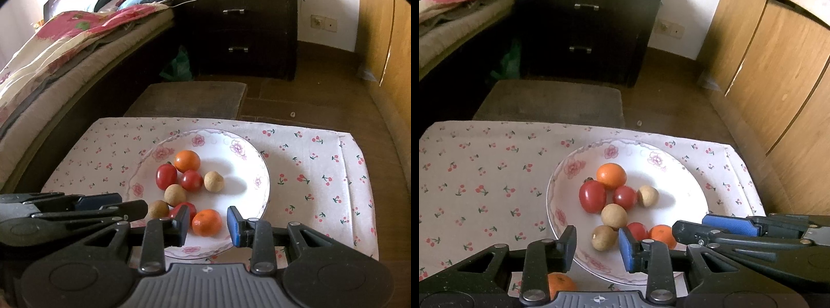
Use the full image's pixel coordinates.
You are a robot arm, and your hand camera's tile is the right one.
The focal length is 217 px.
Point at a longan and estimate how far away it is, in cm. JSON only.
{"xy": [604, 238], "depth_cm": 20.6}
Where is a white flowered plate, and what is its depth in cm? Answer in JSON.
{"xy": [684, 188], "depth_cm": 26.6}
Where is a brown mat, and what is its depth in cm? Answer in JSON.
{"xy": [553, 102], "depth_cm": 38.6}
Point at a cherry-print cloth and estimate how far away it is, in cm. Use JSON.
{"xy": [455, 194], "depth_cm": 23.2}
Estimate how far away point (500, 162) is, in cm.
27.5
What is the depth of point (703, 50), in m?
1.057
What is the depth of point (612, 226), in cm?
21.9
